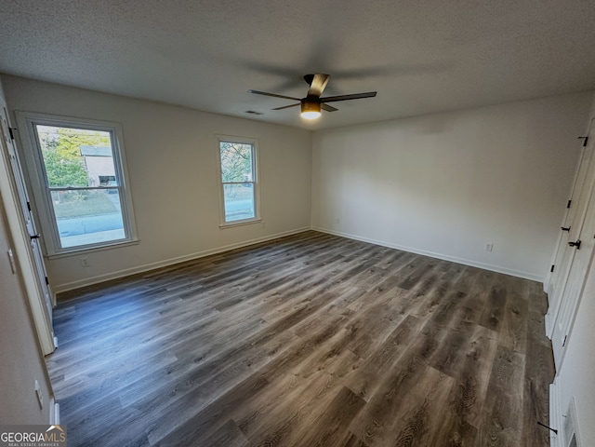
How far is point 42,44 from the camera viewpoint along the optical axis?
1936mm

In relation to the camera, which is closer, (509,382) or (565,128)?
(509,382)

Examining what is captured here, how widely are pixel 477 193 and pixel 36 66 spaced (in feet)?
18.7

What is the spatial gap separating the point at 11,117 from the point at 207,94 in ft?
6.79

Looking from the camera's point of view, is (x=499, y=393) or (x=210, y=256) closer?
(x=499, y=393)

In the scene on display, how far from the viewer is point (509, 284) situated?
342cm

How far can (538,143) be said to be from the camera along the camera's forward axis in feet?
10.9

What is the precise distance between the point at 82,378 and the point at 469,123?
551 cm

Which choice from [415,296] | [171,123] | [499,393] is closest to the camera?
[499,393]

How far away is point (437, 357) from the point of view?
2.10m

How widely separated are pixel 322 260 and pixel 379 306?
1.59m

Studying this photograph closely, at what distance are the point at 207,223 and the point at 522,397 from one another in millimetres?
4455

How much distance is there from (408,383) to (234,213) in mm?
4004

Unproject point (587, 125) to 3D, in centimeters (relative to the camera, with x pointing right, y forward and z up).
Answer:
(351, 296, 119)

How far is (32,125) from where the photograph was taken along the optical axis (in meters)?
2.76

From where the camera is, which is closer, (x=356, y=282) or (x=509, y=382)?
(x=509, y=382)

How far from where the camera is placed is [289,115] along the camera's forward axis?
14.5ft

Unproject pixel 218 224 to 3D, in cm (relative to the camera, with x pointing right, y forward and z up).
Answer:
(-151, 468, -3)

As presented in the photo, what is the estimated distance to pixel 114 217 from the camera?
138 inches

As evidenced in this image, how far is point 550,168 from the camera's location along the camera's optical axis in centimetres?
327

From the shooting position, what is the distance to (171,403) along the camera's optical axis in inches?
65.6

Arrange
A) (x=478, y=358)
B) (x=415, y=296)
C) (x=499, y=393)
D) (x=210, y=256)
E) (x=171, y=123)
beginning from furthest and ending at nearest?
(x=210, y=256), (x=171, y=123), (x=415, y=296), (x=478, y=358), (x=499, y=393)

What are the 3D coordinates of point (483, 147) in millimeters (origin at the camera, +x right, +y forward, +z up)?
(2873, 3758, 1168)
